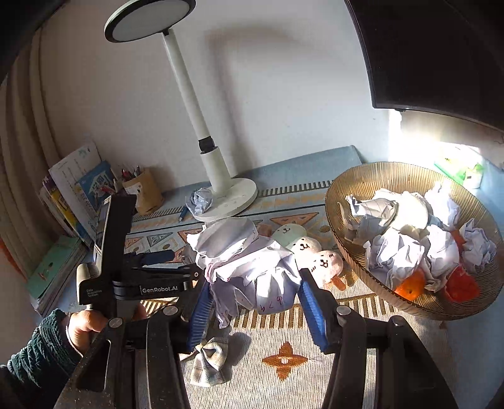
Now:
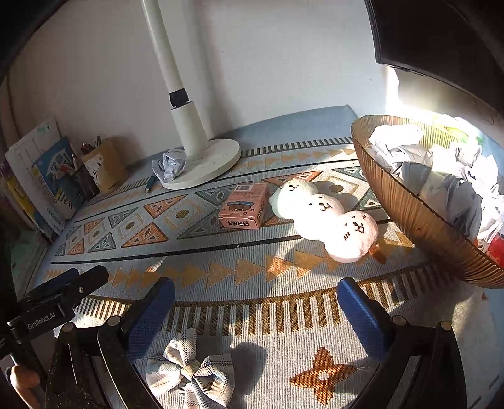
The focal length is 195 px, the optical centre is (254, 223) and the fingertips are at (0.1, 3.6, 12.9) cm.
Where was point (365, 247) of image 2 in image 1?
[328, 277]
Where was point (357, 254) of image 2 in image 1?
[320, 283]
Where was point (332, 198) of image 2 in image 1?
[313, 240]
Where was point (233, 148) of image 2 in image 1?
[251, 189]
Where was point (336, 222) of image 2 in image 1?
[308, 258]
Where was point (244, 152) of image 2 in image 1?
[260, 192]
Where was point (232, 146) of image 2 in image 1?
[251, 187]
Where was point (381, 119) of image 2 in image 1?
[369, 168]
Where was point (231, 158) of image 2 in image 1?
[249, 198]
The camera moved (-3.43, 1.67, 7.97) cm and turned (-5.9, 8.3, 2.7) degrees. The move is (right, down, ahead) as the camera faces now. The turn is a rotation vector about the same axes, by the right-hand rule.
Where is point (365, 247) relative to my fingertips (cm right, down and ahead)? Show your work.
Match in image 1: (328, 277)
Lens distortion: too large to triangulate
Estimated depth ≈ 13.5 cm
Right of the camera ≈ 8.8 cm
Down from the camera ≈ 1.9 cm
Offset = (right, down, depth) − fingertips = (8.8, 1.9, 13.5) − (0.1, 3.6, 12.9) = (8.7, -1.7, 0.6) cm
If I closed now, would that point be between the fingertips? no
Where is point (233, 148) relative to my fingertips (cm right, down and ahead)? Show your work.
Match in image 1: (251, 189)
Lens distortion: too large to triangulate
Estimated depth ≈ 32.1 cm
Right of the camera ≈ -3.6 cm
Down from the camera ≈ -13.1 cm
Offset = (right, down, depth) − fingertips = (-3.6, -13.1, 32.1) − (0.1, 3.6, 12.9) = (-3.7, -16.7, 19.2) cm
If I closed now, would that point be between the fingertips? no
